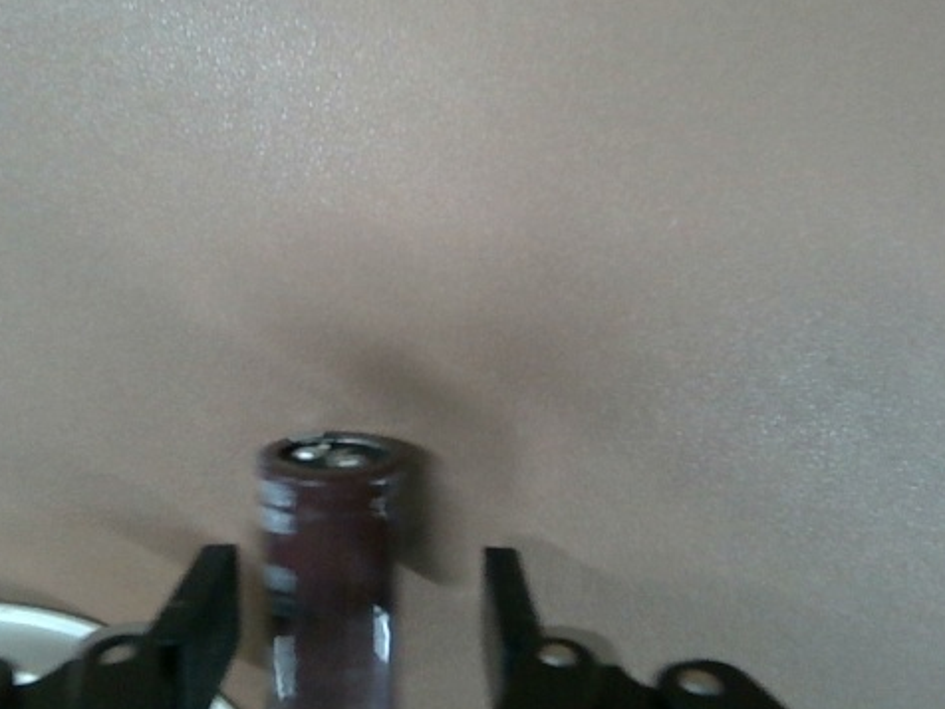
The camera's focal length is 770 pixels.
For the tool tip to get to the capacitor near (330, 672), move it 0.2 inches to the left, 0.2 inches down and 0.6 inches back.
